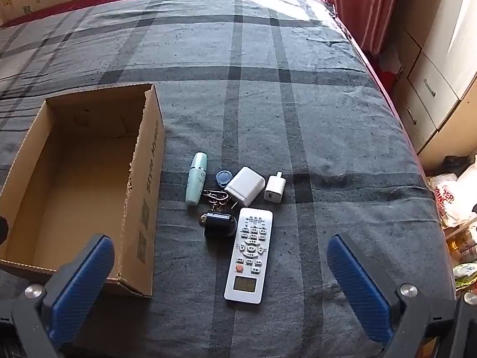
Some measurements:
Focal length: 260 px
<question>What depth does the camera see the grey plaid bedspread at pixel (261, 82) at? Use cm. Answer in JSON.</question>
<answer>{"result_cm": 54.8}</answer>
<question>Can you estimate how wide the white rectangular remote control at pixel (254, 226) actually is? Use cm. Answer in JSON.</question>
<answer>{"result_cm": 4.6}</answer>
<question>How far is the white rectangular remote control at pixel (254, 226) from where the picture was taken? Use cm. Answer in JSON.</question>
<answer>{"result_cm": 34.2}</answer>
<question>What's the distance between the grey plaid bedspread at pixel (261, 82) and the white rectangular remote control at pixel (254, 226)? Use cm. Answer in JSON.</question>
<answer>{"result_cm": 33.6}</answer>
